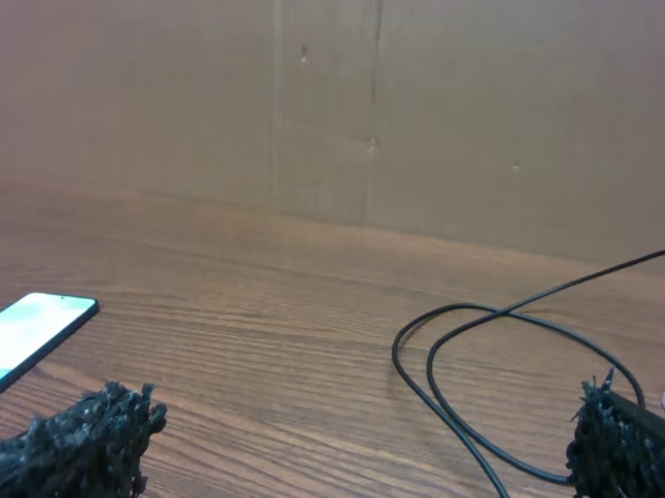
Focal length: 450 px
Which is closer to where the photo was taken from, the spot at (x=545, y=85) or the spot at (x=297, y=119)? the spot at (x=545, y=85)
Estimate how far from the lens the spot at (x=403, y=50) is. 0.551 m
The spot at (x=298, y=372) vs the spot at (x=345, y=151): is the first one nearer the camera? yes
